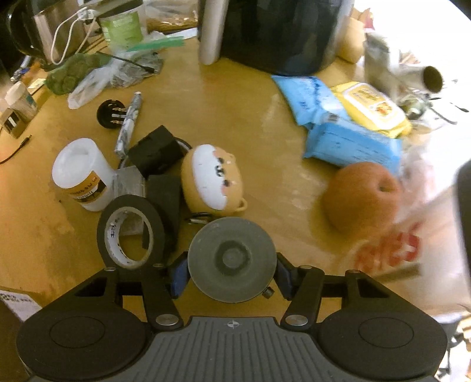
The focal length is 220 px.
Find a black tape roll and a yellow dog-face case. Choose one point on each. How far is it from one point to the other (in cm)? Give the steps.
Black tape roll: at (131, 231), depth ≈ 19.0 cm
Yellow dog-face case: at (212, 184), depth ≈ 17.5 cm
Offset across the image ≈ 8.9 cm
Depth offset = 19.0 − 17.5 = 1.5 cm
Straight-line distance = √(offset across the image² + depth offset²) = √(8.9² + 1.5²) = 9.0 cm
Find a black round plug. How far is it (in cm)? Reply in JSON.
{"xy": [110, 113], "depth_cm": 23.5}
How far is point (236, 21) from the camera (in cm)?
25.1
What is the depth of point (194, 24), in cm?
37.7
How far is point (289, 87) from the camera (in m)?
0.286
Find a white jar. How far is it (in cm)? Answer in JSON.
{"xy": [80, 176], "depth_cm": 15.7}
